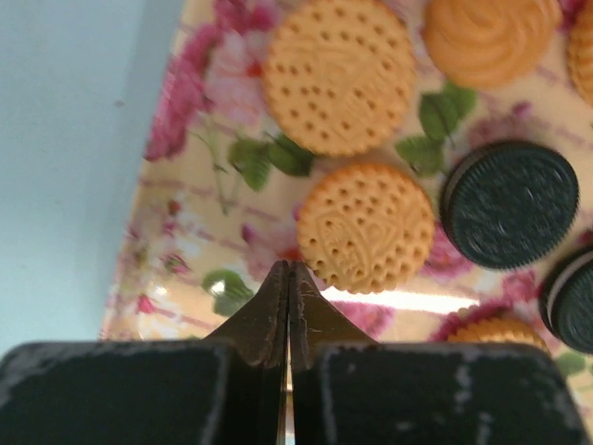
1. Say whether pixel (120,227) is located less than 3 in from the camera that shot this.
No
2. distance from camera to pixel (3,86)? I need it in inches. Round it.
5
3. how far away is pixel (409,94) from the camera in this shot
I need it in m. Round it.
0.13
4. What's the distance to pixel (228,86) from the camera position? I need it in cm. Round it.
13
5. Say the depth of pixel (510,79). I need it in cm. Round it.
13
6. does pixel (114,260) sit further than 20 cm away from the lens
No
